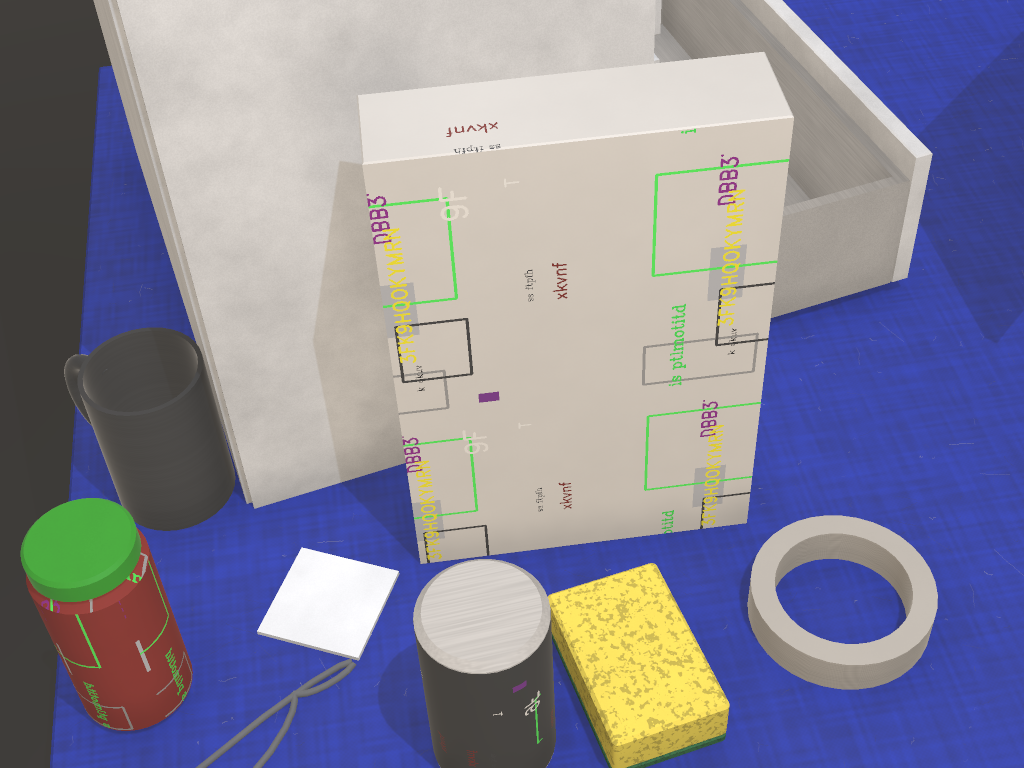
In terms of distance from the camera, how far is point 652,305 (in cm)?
72.9

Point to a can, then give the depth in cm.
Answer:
(487,666), 66.4 cm

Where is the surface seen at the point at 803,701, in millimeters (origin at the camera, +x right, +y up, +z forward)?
(159, -173, 781)

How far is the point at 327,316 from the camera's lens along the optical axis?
0.808 m

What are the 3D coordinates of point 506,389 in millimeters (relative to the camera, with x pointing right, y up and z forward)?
(-3, -3, 760)

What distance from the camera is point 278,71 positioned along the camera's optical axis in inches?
27.23

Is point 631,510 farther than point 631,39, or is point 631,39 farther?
point 631,510

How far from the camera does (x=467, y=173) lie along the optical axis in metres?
0.656

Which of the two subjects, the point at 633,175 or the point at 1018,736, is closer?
the point at 633,175

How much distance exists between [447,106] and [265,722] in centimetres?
35.1

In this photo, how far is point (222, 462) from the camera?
34.66 inches

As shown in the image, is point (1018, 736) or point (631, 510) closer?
point (1018, 736)

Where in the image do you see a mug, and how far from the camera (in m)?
(164, 442), 0.830 m

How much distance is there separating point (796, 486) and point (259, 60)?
420mm

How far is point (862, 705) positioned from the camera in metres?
0.778

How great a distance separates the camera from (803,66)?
1.027 meters

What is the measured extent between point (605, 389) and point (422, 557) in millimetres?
166

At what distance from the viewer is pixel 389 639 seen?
821 millimetres

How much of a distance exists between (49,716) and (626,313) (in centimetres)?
108.6
